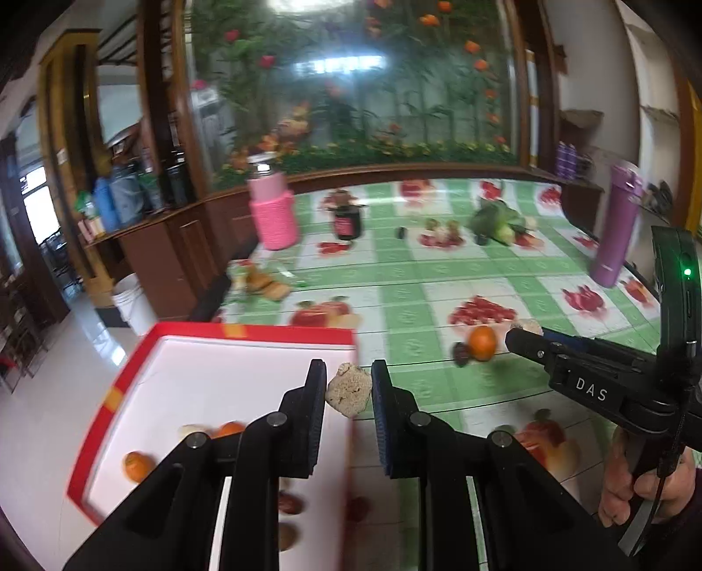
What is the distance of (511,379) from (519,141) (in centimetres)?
150.8

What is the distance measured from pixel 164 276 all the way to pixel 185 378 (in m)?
1.39

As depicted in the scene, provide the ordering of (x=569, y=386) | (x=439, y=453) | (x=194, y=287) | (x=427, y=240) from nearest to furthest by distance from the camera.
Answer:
(x=439, y=453) → (x=569, y=386) → (x=427, y=240) → (x=194, y=287)

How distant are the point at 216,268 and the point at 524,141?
1.90 m

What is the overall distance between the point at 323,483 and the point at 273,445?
0.457 feet

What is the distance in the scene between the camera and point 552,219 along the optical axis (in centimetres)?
52.8

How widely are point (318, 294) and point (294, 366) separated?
0.13 meters

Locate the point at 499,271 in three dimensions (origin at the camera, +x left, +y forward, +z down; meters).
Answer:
(-0.235, 0.372, -0.040)

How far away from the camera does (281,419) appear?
76 millimetres

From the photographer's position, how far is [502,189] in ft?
1.82

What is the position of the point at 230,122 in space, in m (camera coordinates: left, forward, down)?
(0.597, 1.070, -0.882)

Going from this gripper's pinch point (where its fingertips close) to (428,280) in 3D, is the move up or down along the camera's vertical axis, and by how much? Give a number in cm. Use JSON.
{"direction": "up", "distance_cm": 5.9}

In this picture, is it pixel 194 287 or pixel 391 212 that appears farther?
pixel 194 287

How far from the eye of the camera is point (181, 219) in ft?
3.88

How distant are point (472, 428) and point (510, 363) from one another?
0.09 metres

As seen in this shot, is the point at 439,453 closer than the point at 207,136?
Yes

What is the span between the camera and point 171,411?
21.3cm

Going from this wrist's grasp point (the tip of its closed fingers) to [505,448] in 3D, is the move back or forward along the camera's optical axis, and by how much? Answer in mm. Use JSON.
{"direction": "back", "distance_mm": 71}

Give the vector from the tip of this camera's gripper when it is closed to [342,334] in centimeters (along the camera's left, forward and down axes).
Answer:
(0.6, 13.7, 0.2)

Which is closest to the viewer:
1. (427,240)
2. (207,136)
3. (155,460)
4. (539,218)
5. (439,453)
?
(439,453)

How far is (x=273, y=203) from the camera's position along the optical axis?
0.45 meters

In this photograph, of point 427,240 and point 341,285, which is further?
point 427,240

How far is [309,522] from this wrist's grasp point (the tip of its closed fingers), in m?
0.13

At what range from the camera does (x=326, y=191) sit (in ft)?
2.00

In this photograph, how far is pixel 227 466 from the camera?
6.3 cm

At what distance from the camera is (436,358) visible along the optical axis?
260 mm

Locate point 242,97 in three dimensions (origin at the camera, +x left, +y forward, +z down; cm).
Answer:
(52.2, 99.5, -98.7)
